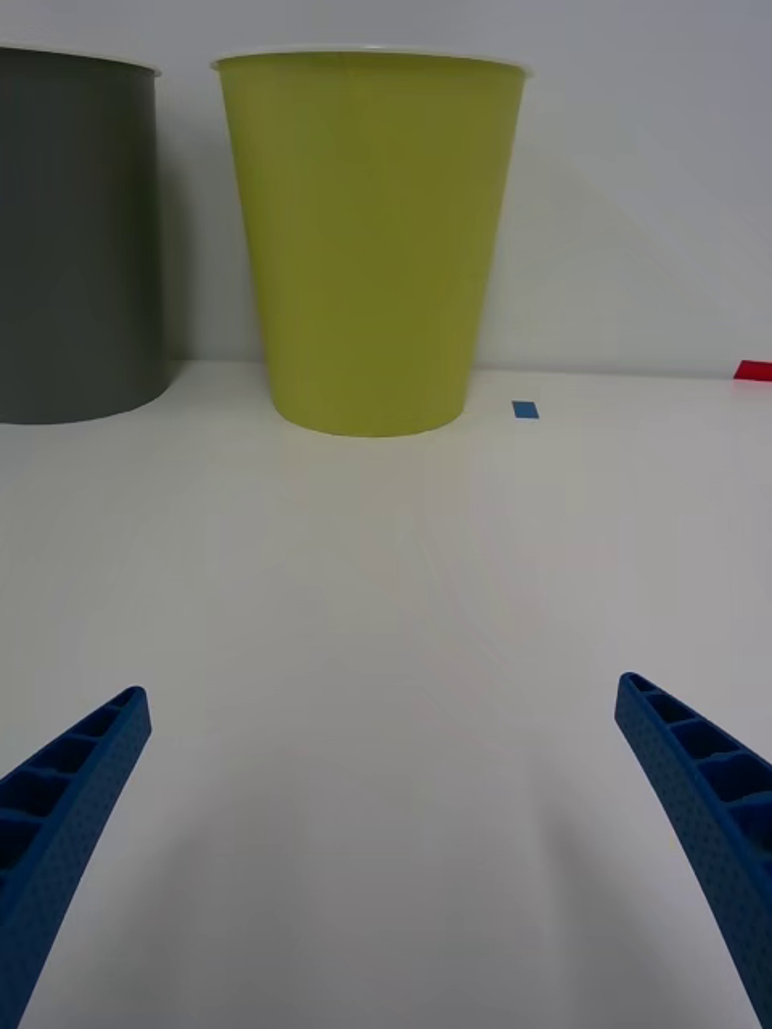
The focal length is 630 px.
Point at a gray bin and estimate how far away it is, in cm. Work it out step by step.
Position in the image: (73, 243)
Endpoints: (87, 58), (87, 418)
Apparent size = 418 - 58 = 360 px
Physical size ≈ 22.9 cm
Distance from the camera = focal length · physical size / apparent size = 630 · 22.9 / 360 = 40.1 cm
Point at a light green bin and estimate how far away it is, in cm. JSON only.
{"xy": [375, 243], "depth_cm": 38.4}
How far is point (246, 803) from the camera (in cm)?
20.3
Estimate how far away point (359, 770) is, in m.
0.21
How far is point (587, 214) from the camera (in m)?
0.53
